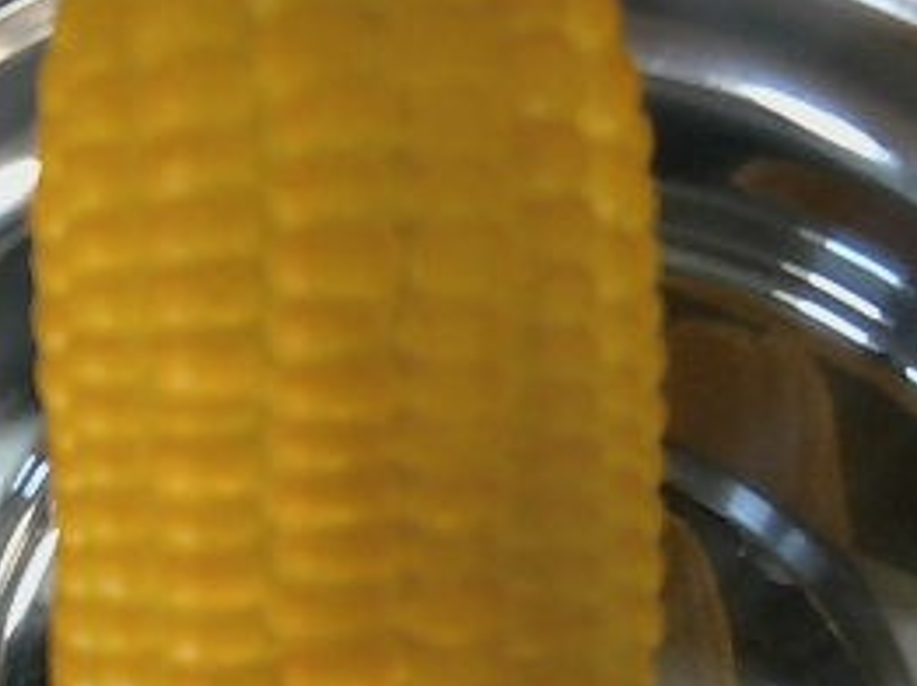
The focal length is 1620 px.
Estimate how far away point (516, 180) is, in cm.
11.2
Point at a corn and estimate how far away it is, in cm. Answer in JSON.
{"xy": [344, 253], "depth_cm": 11.0}
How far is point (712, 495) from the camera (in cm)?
24.9
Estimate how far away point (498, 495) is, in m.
0.114
